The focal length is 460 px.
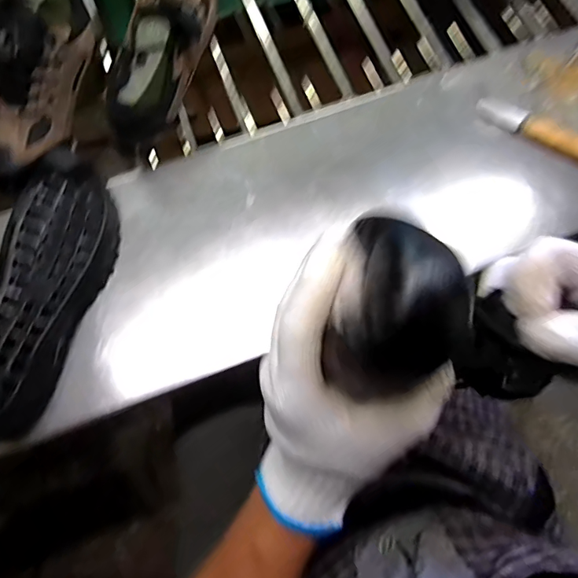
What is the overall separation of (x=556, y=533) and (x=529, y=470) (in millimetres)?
65

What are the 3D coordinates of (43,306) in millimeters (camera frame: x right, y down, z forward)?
(-241, 16, 431)

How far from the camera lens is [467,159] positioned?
52.8 centimetres

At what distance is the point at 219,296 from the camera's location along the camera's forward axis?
47.5cm

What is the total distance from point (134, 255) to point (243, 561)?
29.5 cm

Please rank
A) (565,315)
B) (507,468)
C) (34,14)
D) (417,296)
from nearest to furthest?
1. (417,296)
2. (565,315)
3. (34,14)
4. (507,468)

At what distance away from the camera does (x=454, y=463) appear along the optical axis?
0.534 metres

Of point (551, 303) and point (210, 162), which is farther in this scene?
point (210, 162)

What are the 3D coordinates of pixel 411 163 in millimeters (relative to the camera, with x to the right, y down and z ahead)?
(137, -144, 522)

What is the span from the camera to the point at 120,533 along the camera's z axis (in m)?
0.973

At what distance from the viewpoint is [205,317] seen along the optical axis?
18.46 inches

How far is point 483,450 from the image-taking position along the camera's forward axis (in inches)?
21.60

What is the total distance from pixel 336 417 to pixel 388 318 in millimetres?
94

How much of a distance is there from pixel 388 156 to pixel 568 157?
0.686ft

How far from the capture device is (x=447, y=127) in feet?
1.731

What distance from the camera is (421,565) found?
335 millimetres

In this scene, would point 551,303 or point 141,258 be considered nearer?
point 551,303

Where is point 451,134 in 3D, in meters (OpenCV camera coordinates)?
(0.184, -0.179, 0.528)

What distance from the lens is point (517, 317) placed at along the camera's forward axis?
0.937ft

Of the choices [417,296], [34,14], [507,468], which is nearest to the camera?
[417,296]

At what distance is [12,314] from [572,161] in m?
0.628

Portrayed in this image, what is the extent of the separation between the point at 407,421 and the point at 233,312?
0.808 ft

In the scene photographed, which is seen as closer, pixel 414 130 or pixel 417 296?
pixel 417 296
